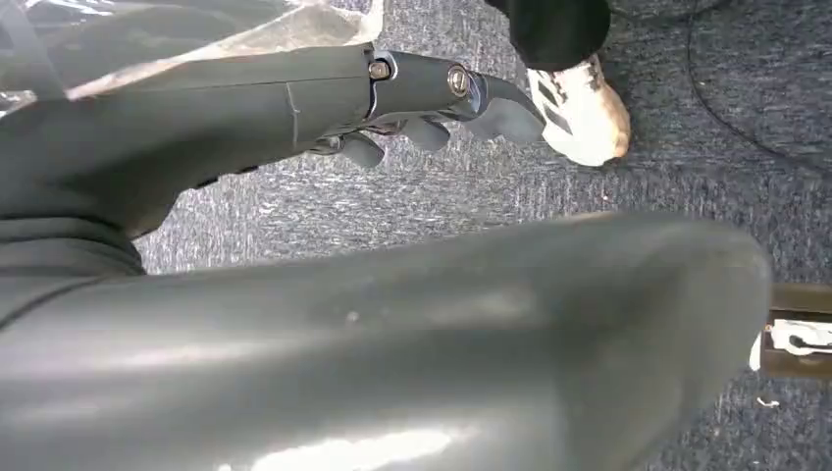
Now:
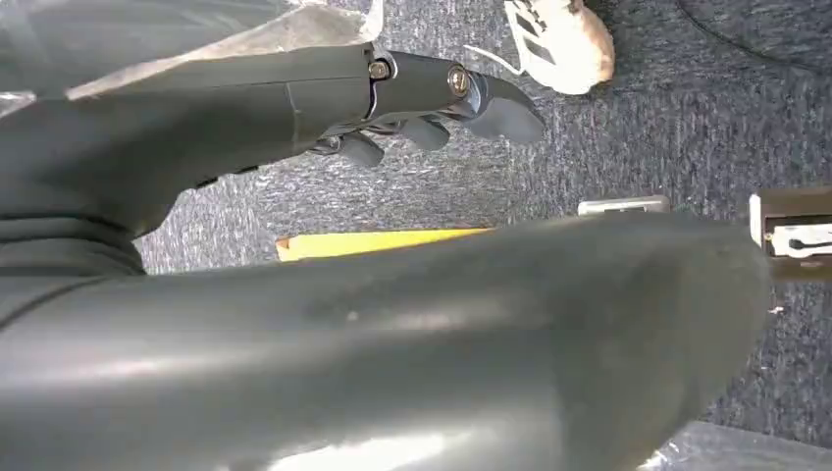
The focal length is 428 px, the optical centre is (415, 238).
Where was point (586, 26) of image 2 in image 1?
[605, 102]
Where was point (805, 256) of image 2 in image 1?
[804, 354]
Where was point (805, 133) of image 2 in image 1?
[809, 231]
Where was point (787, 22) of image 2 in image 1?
[798, 123]
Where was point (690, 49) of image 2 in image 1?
[703, 136]
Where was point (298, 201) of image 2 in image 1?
[300, 233]
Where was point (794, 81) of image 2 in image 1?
[801, 180]
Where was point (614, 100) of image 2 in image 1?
[625, 175]
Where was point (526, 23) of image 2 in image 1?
[548, 92]
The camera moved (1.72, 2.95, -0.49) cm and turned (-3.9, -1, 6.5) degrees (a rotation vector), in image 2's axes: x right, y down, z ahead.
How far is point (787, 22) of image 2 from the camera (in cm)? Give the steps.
Same point in image 1: (798, 123)
Lens distortion: small
With the camera's turn undone = (798, 123) rotated by (3.9, 1, -6.5) degrees = (804, 44)
Shift in y = 44 - 22 = 22 px
Pixels from centre = 44 - 238 = -194 px
Depth = (focal length · move down - pixels from centre · move ahead) / shift = (428 · 2.95 - (-194) · (-0.49)) / 22 = (1262.6 - 95.06) / 22 = 1167.54 / 22 = 53.1 cm
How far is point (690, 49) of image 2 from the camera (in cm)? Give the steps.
Same point in image 1: (703, 136)
Lens distortion: small
With the camera's turn undone = (703, 136) rotated by (3.9, 1, -6.5) degrees = (705, 70)
Shift in y = 70 - 49 = 21 px
Pixels from centre = 70 - 238 = -168 px
Depth = (focal length · move down - pixels from centre · move ahead) / shift = (428 · 2.95 - (-168) · (-0.49)) / 21 = (1262.6 - 82.32) / 21 = 1180.28 / 21 = 56.2 cm
